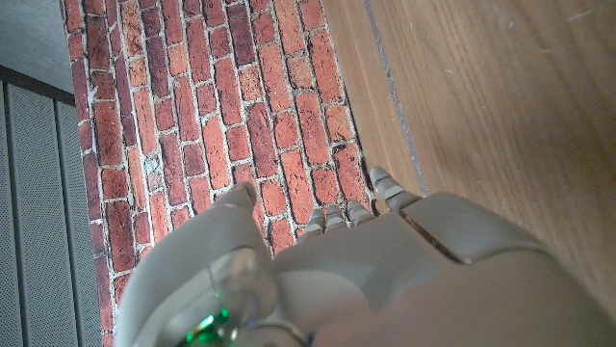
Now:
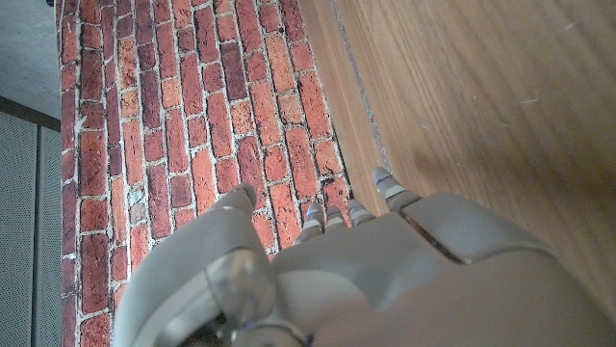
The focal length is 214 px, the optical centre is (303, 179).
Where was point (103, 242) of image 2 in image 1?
[125, 209]
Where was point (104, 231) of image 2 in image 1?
[125, 199]
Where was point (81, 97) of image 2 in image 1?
[90, 67]
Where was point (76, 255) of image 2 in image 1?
[103, 221]
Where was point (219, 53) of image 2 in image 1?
[226, 16]
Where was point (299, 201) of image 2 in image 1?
[311, 169]
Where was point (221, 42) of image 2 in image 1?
[228, 4]
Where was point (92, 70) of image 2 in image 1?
[98, 38]
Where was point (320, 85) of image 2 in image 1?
[332, 45]
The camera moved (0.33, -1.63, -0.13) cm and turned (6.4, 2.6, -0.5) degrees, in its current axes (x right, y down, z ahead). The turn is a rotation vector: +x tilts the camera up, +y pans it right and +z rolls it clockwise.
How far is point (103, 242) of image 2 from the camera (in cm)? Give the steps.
In image 1: (125, 209)
Lens distortion: small
With the camera's turn undone = (125, 209) rotated by (-6.4, -2.6, 0.5) degrees = (103, 234)
Shift in y = 234 - 242 = -8 px, too small to triangulate
Depth ≈ 60.1 cm
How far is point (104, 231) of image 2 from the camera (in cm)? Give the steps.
In image 1: (125, 199)
Lens distortion: small
With the camera's turn undone = (125, 199) rotated by (-6.4, -2.6, 0.5) degrees = (104, 223)
Shift in y = 223 - 231 = -8 px, too small to triangulate
Depth ≈ 60.9 cm
